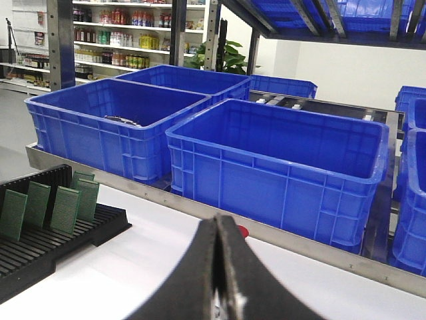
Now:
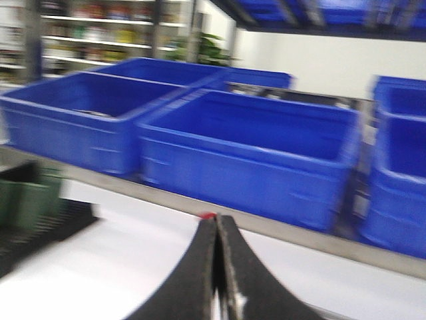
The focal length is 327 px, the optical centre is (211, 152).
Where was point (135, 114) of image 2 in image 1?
[161, 122]
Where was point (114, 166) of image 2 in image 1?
[141, 172]
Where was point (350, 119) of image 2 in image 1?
[377, 132]
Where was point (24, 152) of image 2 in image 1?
[53, 155]
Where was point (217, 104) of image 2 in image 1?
[241, 113]
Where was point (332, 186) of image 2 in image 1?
[360, 202]
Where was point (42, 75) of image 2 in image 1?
[71, 81]
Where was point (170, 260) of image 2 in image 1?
hidden
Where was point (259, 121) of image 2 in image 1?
[282, 132]
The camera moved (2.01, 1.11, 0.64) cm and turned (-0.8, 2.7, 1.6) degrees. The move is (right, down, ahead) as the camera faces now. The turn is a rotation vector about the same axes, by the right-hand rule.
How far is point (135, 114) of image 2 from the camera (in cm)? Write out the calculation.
In image 1: (161, 122)
Lens distortion: small
Without the rotation = (161, 122) rotated by (0.8, -2.7, -1.6) degrees = (144, 119)
Shift in x = 144 - 135 = 9 px, too small to triangulate
Estimated depth ≈ 75.9 cm
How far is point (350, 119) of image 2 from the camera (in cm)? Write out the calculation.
In image 1: (377, 132)
Lens distortion: small
Without the rotation = (377, 132) rotated by (0.8, -2.7, -1.6) degrees = (358, 124)
Shift in x = 358 - 350 = 8 px, too small to triangulate
Estimated depth ≈ 80.1 cm
